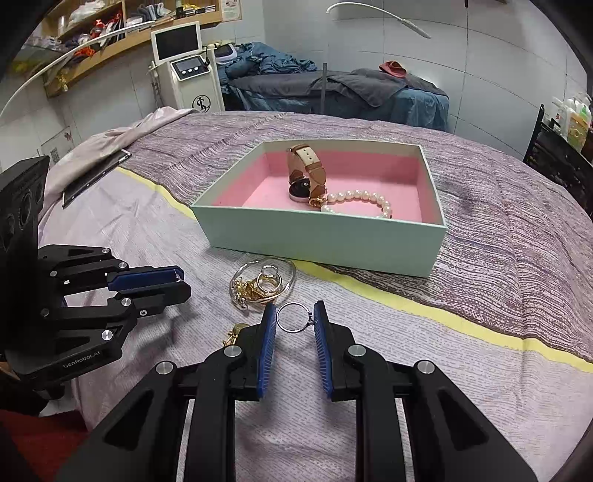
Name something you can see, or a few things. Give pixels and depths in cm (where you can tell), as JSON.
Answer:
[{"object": "mint box", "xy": [322, 241], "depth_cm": 15.9}, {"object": "dark tablet", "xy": [96, 176]}, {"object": "loose gold earring", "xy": [234, 331]}, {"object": "thin silver ring", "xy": [292, 317]}, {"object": "watch", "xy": [306, 174]}, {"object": "pearl bracelet", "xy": [361, 202]}]

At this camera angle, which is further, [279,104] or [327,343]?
[279,104]

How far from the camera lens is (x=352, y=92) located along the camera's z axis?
0.706m

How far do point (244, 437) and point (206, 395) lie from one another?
6.6 centimetres

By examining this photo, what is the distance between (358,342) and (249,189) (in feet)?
0.680

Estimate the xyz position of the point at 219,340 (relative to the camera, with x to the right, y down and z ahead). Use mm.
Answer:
(-52, 62, 141)

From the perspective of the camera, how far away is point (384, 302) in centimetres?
14.6

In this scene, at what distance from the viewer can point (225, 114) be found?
562mm

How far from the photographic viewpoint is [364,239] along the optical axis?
0.144 m

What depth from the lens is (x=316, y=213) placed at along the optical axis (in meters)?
0.142

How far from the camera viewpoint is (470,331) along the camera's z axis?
0.374ft

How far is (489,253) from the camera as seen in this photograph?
0.150 meters

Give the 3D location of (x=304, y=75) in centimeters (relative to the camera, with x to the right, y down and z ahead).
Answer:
(5.0, -103.9, 106.7)

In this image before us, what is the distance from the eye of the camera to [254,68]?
1.421 m

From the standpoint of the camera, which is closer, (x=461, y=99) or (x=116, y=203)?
(x=116, y=203)

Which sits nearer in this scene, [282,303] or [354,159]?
[282,303]

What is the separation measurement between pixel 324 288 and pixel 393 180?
0.169m

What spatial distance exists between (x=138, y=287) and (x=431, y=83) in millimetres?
1367
